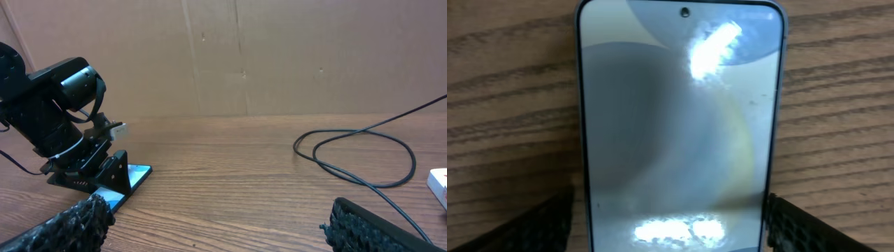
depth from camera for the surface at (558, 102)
~8.9 cm

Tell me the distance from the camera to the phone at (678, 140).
~8.6 cm

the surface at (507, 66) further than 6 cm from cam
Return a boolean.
true

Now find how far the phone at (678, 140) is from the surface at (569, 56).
~5.2 cm

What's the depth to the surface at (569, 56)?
~8.6 cm

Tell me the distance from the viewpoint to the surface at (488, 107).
~8.7 cm

